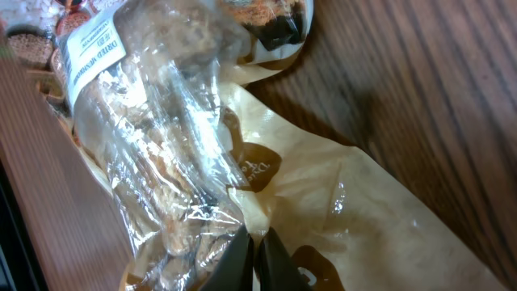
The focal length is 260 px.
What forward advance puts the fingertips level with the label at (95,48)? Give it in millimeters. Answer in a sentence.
For the fingertips to be even with the label at (95,48), the arm must advance 65 mm.
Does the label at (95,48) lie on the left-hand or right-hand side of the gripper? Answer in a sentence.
Horizontally, the label at (95,48) is offset from the gripper to the left.
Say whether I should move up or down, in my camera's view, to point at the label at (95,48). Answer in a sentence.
To point straight at the label at (95,48), the robot's hand shifts in its camera picture up.
